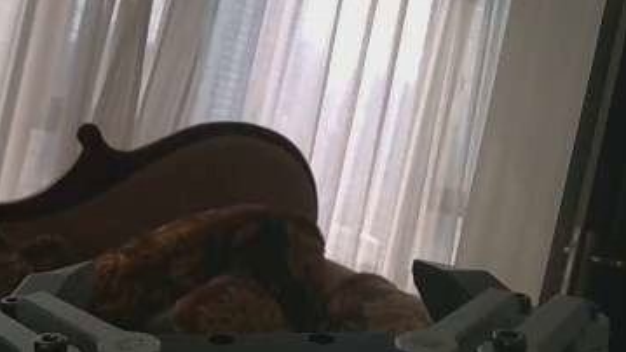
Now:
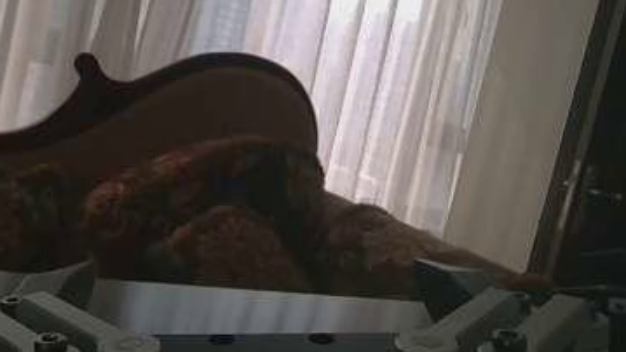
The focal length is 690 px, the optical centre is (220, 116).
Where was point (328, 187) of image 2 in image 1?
[328, 255]
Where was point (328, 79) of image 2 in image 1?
[327, 144]
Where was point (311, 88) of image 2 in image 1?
[310, 155]
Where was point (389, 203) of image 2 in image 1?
[390, 269]
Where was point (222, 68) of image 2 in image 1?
[222, 137]
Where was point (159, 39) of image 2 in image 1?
[160, 108]
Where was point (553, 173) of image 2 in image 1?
[553, 239]
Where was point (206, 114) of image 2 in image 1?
[207, 182]
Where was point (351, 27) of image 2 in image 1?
[349, 93]
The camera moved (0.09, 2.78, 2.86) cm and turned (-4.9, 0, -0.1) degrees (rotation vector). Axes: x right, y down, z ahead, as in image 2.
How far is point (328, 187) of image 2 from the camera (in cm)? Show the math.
Match in image 1: (328, 255)
Lens distortion: small
Corrected for the turn = (328, 255) rotated by (4.9, 0, 0.1) degrees = (326, 195)
Disparity in y = 195 - 187 = 8 px, too small to triangulate
Depth by eye ~ 301.9 cm
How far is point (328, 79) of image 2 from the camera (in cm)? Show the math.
Match in image 1: (327, 144)
Lens distortion: small
Corrected for the turn = (327, 144) rotated by (4.9, 0, 0.1) degrees = (327, 85)
Disparity in y = 85 - 79 = 6 px, too small to triangulate
Depth by eye ~ 293.7 cm
